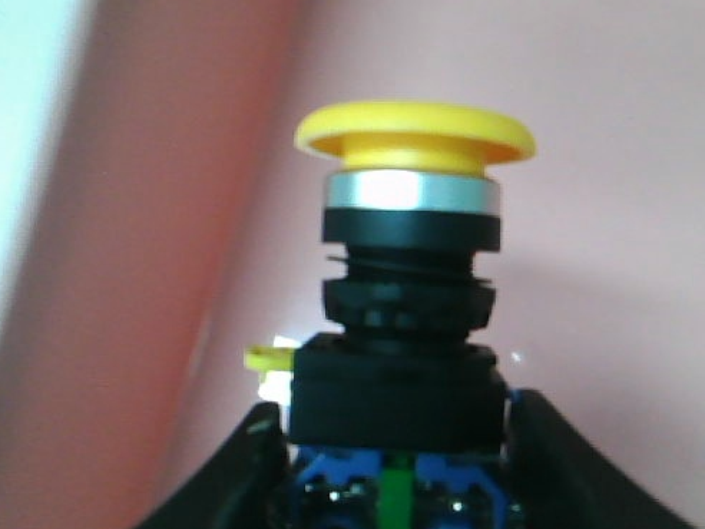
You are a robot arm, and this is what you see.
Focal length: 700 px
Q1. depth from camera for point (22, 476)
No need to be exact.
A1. It's 17cm away.

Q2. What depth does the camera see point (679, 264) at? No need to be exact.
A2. It's roughly 23cm from the lens.

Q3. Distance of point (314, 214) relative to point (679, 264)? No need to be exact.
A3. Best guess: 12cm.

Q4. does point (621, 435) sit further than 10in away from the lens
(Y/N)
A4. N.

